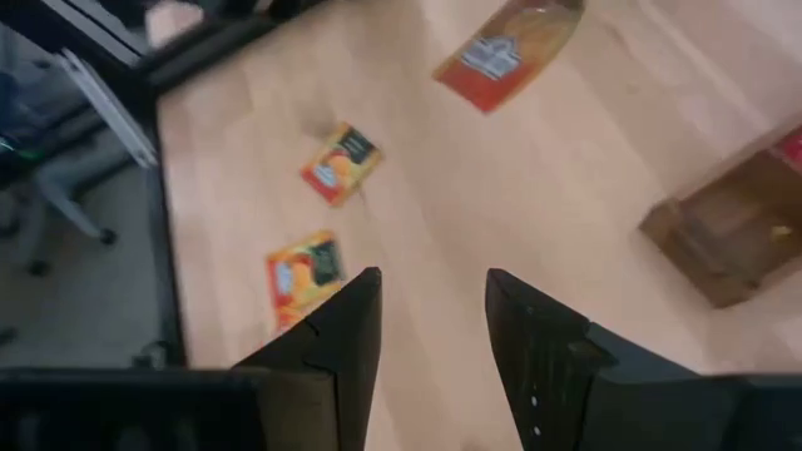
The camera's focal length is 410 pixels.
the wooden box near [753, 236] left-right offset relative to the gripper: 0.24 meters to the right
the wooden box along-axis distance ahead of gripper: 0.17 meters
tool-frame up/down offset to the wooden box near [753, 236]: 0.06 meters down
